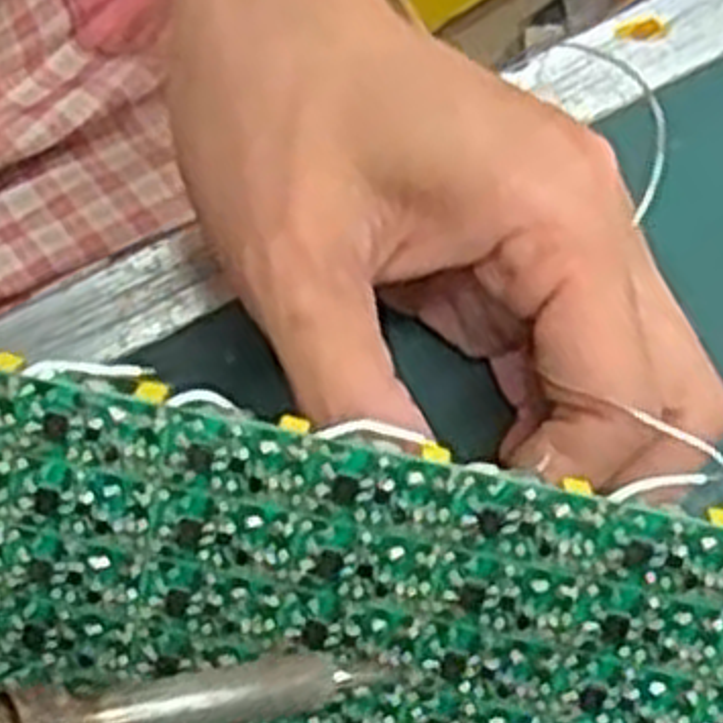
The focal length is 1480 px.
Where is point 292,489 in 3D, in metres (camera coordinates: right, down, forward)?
(-0.011, 0.021, 0.240)

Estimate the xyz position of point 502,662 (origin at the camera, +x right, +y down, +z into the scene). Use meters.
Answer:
(0.024, 0.051, 0.248)

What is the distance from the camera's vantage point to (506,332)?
0.951 ft

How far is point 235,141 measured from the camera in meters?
0.259

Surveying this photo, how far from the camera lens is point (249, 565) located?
9.67 inches

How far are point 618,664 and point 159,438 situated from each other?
85mm

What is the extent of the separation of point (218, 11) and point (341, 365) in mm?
70

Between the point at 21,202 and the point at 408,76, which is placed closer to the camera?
the point at 408,76

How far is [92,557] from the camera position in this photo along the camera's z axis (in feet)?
0.813

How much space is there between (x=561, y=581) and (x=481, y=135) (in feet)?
0.248

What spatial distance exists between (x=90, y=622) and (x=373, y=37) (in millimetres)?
113

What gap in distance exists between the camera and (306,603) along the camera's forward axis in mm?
247

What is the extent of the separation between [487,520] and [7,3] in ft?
0.766

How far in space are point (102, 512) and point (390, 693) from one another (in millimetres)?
59

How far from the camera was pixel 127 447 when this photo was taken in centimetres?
23.9

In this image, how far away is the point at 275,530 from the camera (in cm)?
24.3

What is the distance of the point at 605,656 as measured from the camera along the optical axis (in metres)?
0.245

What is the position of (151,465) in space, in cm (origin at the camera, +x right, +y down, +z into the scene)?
(-3.4, 1.7, 24.0)

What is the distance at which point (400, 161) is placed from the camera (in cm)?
25.4
